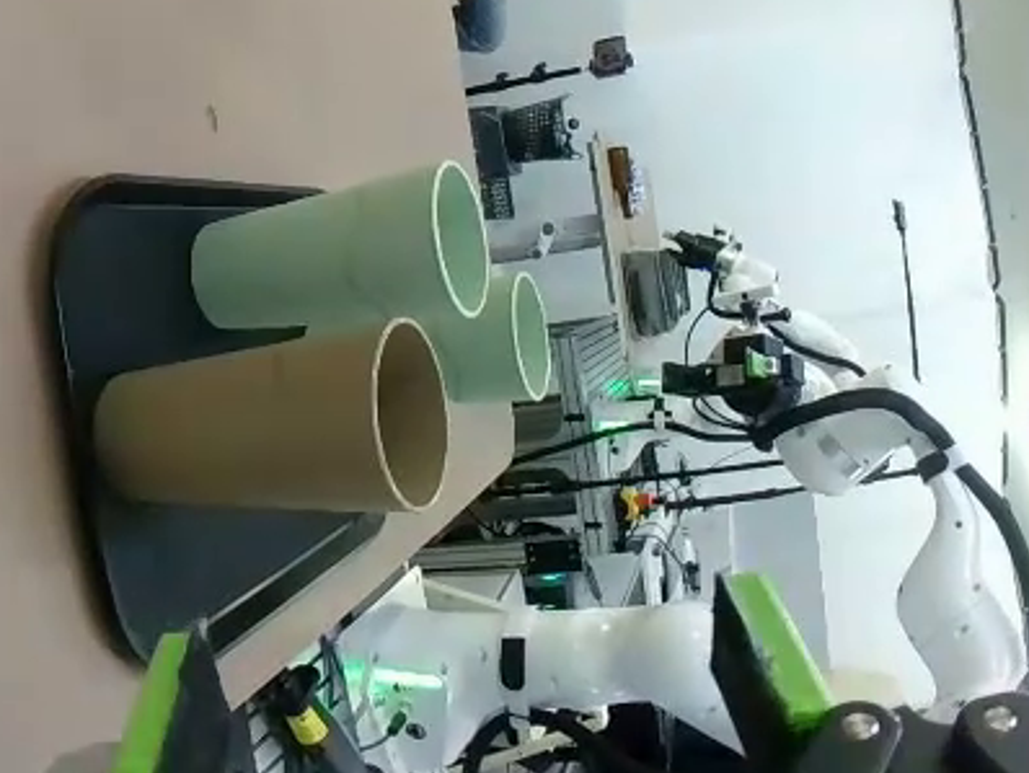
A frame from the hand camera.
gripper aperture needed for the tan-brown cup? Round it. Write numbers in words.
Seven centimetres.
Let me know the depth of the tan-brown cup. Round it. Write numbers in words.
Thirty-seven centimetres.
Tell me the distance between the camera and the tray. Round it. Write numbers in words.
Forty-six centimetres.
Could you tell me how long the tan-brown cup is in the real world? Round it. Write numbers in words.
Seventeen centimetres.
